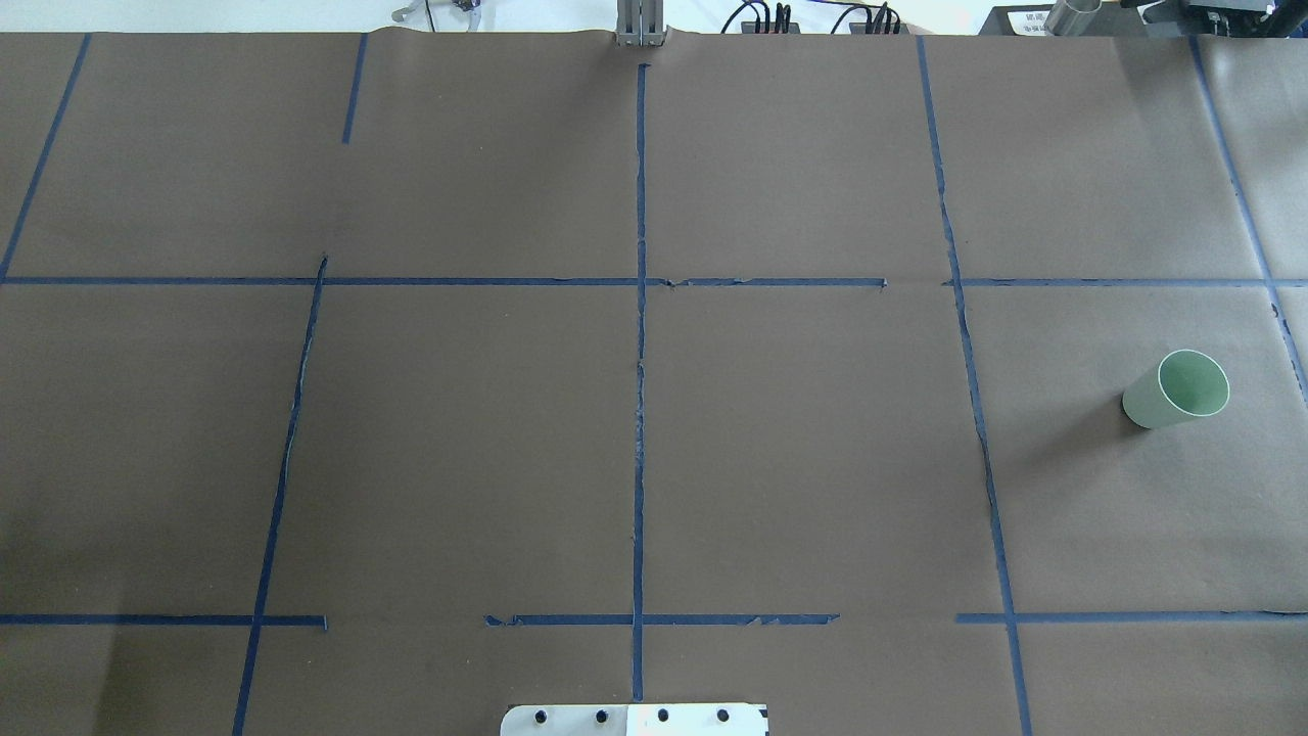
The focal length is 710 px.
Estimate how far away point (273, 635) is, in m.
0.75
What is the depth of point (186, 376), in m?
0.85
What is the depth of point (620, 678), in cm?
73.6
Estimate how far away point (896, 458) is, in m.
0.82
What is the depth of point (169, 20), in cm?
117.3
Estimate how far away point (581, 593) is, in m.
0.77
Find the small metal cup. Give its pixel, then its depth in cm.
(1067, 17), 107.3 cm
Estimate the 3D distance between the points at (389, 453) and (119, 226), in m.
0.50
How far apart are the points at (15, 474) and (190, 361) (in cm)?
21.2
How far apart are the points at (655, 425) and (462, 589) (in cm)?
27.7
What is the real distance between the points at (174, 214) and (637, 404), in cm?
66.3
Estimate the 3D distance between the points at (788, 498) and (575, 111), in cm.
59.8
